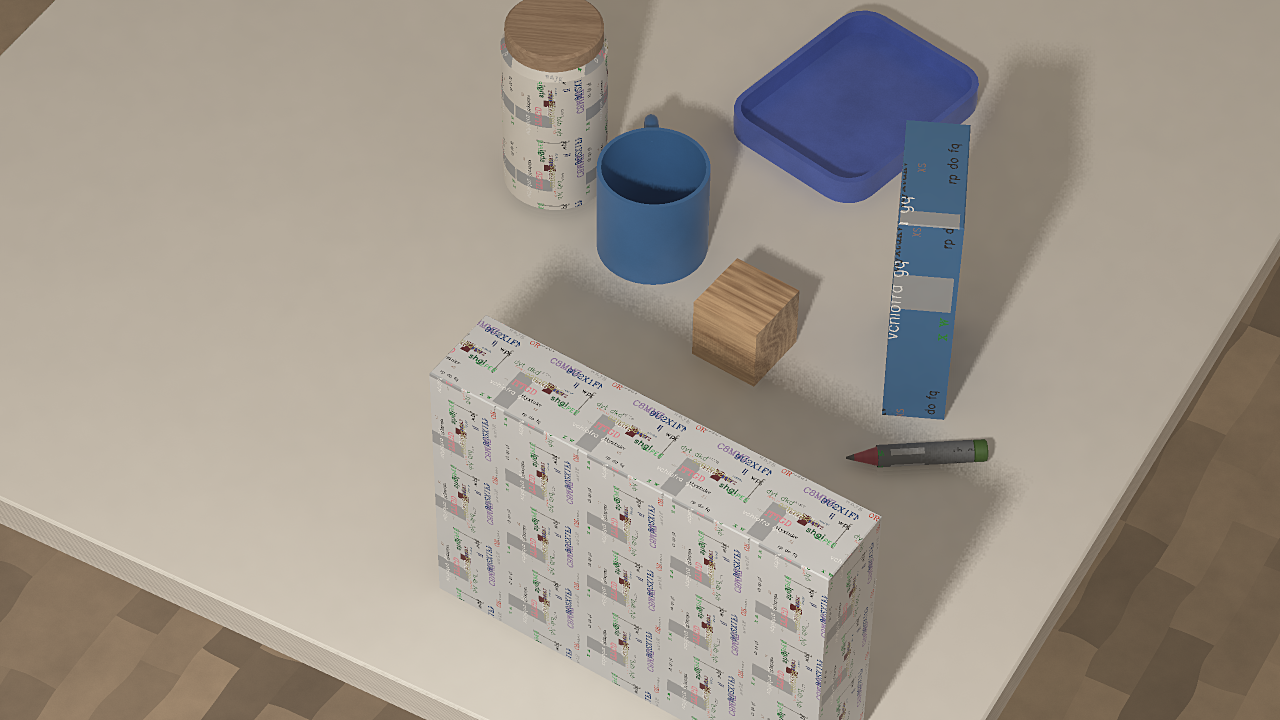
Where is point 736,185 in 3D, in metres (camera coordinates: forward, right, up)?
(2.664, 0.069, 0.125)

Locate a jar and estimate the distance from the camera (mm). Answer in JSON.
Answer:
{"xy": [553, 101], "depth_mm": 2559}

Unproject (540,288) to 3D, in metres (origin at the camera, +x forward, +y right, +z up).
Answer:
(2.594, -0.069, 0.050)

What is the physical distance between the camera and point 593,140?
2.60 m

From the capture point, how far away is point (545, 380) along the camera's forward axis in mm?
2254

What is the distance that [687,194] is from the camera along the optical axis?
103.32 inches

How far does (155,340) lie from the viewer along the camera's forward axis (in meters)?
2.56

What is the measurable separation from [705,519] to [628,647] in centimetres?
16.9

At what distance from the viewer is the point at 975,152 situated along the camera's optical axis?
8.822ft

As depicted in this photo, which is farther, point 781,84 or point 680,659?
point 781,84

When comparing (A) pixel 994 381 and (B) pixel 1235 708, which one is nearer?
(A) pixel 994 381

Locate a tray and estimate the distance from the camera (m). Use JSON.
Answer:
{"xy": [852, 104], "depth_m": 2.717}

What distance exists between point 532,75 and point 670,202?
0.515ft

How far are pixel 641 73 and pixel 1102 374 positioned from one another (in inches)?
17.03

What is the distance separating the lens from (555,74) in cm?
254.5

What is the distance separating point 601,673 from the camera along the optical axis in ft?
7.75

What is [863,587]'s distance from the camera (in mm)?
2214

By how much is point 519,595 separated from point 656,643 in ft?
0.35

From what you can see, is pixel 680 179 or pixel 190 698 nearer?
pixel 680 179
